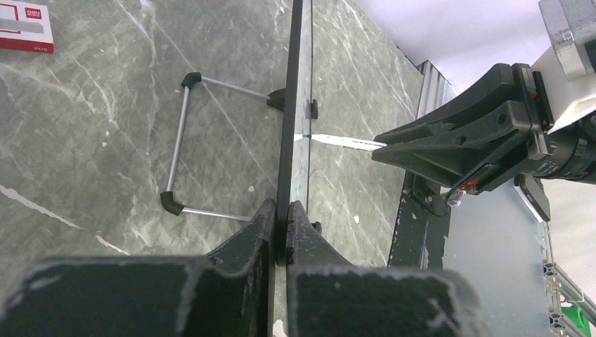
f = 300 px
Prompt: Does point column 377, row 71 or point column 158, row 124 sit farther from the camera?
Response: Point column 377, row 71

Prompt: Can you tell how far point column 67, row 253 is from the camera (millimeters)? No need to be exact.
Response: Approximately 227 mm

Prompt: How far back from the lens is point column 145, row 178 (millimeters)? No need to be exact.
Response: Approximately 276 mm

Prompt: So how far is point column 377, row 71 from point column 75, row 214 (millimeters)? No need to be exact.
Response: Approximately 513 mm

Prompt: Which is further into the scene, point column 568, row 234 or point column 470, row 267?
Response: Point column 568, row 234

Prompt: Less than 470 mm from the camera: is that where point column 75, row 214 is?
Response: Yes

Prompt: How far is point column 145, row 178 located from point column 67, row 253 (millimeters)? No need to be exact.
Response: Approximately 82 mm

